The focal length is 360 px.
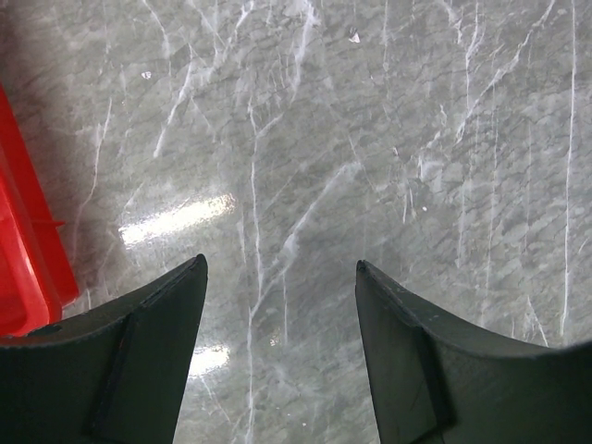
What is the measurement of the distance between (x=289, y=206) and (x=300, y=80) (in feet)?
0.350

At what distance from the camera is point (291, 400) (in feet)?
0.974

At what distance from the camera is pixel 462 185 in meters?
0.319

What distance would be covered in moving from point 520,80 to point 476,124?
2.39 inches

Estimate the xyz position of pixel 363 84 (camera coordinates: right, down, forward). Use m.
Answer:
(0.059, -0.120, 0.310)

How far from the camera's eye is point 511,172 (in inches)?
12.78

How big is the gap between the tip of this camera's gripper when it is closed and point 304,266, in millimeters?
153

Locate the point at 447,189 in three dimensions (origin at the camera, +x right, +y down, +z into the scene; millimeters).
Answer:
(134, -31, 317)

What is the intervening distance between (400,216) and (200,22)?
233mm

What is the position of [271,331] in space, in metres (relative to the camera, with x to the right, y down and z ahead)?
(-0.019, 0.088, 0.296)

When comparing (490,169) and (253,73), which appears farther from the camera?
(490,169)

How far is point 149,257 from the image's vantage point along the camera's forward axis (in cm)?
28.7

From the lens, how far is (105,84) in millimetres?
286

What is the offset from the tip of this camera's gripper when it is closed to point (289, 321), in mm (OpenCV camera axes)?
(1, 62, 149)

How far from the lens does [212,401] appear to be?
28.9 centimetres

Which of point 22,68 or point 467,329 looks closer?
point 467,329

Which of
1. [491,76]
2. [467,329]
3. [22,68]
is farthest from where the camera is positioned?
[491,76]

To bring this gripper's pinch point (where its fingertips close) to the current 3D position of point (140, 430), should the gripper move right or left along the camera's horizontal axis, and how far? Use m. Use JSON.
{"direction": "left", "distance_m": 0.033}

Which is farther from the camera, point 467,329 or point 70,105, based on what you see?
point 70,105

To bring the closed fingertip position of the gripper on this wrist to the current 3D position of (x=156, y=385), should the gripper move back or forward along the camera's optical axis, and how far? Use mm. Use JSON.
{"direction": "back", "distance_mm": 51}

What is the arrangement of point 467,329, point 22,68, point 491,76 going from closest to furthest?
point 467,329 < point 22,68 < point 491,76

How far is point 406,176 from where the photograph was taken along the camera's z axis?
0.313 meters

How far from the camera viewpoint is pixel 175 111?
0.292m

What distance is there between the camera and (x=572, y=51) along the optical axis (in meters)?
0.335

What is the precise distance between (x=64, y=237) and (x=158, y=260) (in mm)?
74

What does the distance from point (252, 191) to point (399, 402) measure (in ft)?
0.749

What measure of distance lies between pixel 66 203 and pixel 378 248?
254mm
